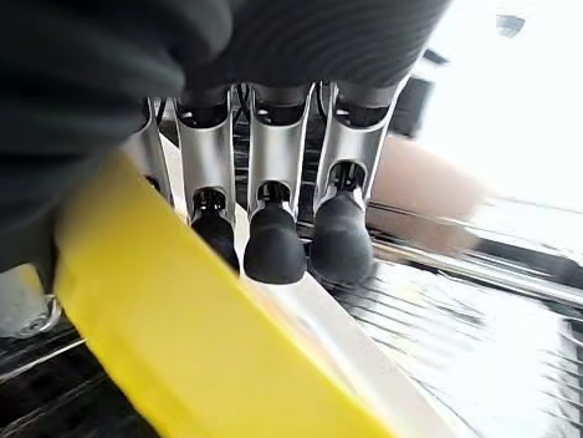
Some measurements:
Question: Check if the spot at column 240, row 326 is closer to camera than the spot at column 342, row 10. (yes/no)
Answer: no

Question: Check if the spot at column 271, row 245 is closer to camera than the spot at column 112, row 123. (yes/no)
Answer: no

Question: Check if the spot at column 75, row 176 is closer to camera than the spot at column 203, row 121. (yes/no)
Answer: yes

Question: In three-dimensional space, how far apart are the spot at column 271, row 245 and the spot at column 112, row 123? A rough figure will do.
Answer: ~8 cm

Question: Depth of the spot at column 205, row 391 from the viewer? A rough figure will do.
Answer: ~9 cm

